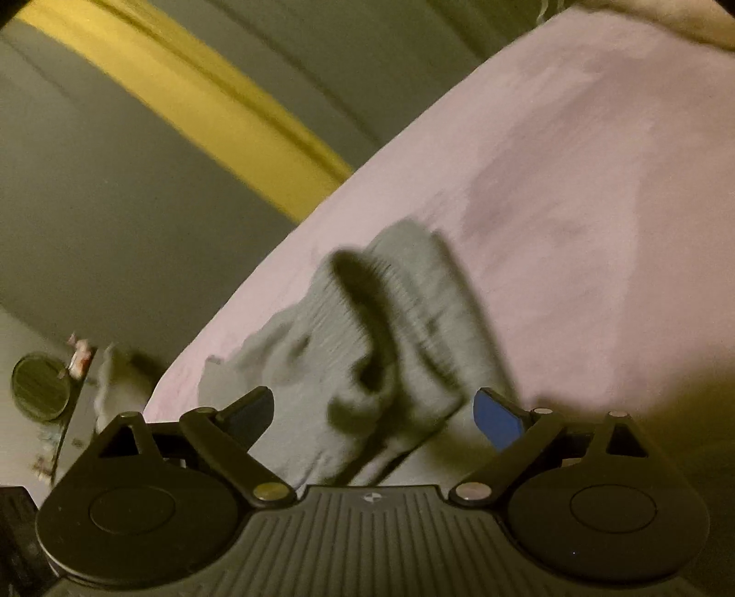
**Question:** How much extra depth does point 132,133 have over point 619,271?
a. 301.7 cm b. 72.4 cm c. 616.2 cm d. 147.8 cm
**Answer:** b.

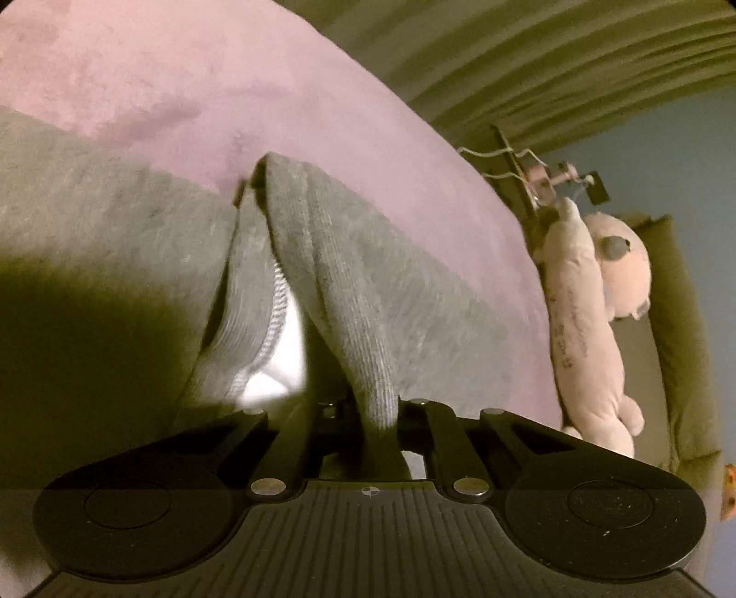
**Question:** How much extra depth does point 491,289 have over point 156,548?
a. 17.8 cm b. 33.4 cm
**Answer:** b.

